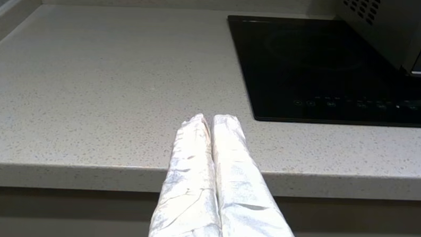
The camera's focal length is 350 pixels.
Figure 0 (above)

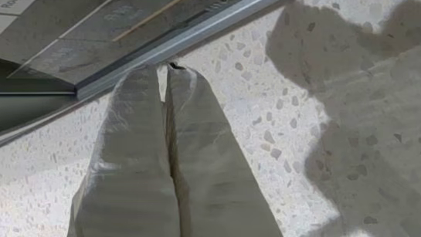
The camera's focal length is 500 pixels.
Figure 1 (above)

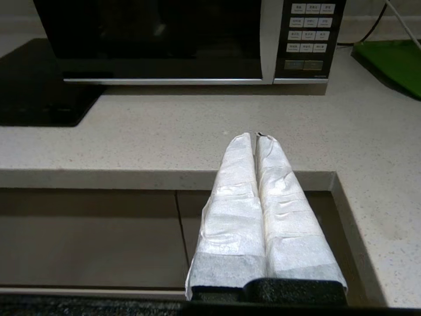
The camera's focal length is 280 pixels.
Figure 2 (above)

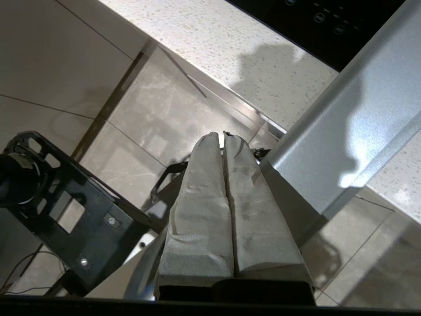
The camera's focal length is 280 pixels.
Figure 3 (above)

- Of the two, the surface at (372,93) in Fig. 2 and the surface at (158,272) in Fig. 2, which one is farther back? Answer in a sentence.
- Comparing the surface at (372,93) in Fig. 2 with the surface at (158,272) in Fig. 2, the object at greater depth is the surface at (158,272) in Fig. 2.
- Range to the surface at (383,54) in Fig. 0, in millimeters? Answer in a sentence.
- The surface at (383,54) in Fig. 0 appears at a camera distance of 678 mm.
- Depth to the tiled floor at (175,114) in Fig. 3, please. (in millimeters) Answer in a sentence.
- The depth of the tiled floor at (175,114) in Fig. 3 is 1151 mm.
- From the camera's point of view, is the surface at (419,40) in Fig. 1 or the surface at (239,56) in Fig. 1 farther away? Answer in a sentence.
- Comparing how far the surface at (239,56) in Fig. 1 and the surface at (419,40) in Fig. 1 are from the camera, the farther is the surface at (239,56) in Fig. 1.
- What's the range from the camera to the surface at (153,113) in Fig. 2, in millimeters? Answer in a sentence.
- The distance from the camera to the surface at (153,113) in Fig. 2 is 500 mm.
